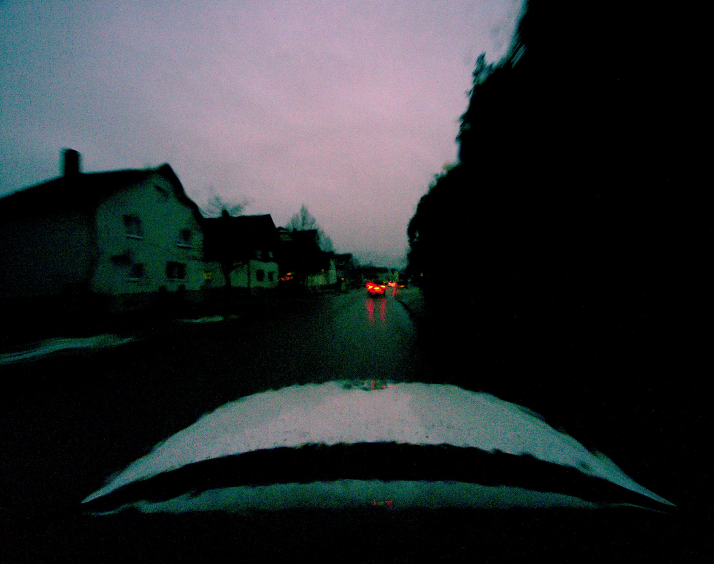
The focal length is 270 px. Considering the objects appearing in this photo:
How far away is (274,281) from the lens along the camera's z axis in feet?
122

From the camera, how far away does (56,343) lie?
6237mm

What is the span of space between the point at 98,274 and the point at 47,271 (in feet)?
10.6

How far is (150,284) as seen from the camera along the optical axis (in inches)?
704

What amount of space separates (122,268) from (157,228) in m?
3.74

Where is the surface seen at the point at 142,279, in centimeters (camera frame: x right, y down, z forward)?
(-1435, -8, 1744)

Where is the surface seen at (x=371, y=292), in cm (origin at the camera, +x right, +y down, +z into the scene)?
(91, 122, 2669)

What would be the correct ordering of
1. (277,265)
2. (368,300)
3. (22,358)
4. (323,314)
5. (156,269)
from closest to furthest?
(22,358) → (323,314) → (156,269) → (368,300) → (277,265)

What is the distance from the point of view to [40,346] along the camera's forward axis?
584 cm

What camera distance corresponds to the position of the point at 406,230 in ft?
62.3

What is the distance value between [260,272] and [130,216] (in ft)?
57.7

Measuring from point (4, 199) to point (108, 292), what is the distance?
26.5 feet

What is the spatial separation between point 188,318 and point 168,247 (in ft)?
34.3

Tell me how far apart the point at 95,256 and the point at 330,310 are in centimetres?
1332

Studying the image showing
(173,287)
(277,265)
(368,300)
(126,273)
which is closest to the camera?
(126,273)

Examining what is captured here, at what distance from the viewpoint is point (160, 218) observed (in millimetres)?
18853

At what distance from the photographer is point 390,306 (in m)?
15.8

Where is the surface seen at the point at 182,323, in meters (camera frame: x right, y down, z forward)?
(-7.16, 1.70, 10.64)

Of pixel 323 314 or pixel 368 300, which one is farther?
pixel 368 300

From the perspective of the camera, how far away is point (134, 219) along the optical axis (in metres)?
17.1

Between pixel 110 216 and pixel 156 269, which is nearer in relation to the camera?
pixel 110 216

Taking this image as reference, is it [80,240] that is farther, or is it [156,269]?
[156,269]

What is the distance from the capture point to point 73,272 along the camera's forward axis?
589 inches
